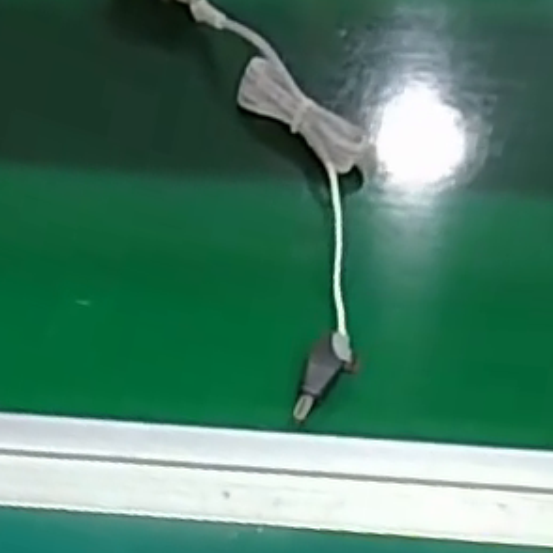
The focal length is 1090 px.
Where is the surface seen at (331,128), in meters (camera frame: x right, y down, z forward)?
(0.026, -0.069, 0.518)

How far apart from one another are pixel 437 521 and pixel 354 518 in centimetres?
3.0

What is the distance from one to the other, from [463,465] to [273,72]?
22.6 centimetres

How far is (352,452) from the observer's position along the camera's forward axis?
0.40 meters

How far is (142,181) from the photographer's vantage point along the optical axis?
0.73 meters

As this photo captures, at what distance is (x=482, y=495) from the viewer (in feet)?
1.33

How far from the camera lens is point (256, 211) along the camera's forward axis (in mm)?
716

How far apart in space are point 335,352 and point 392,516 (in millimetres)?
74

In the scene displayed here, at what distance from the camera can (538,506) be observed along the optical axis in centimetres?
40.3

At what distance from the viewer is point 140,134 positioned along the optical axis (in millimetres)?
712

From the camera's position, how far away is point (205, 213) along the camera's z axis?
2.382ft

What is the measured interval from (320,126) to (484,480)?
19.5 centimetres

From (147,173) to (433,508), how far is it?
38.4 centimetres

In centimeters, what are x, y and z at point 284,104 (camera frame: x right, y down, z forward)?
(0.4, -8.2, 53.1)

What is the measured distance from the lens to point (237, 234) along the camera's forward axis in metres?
0.72

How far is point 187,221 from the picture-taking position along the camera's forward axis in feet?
2.40

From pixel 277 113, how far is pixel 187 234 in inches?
8.40

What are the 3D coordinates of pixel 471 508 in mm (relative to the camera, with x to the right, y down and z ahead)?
(72, 86, 401)
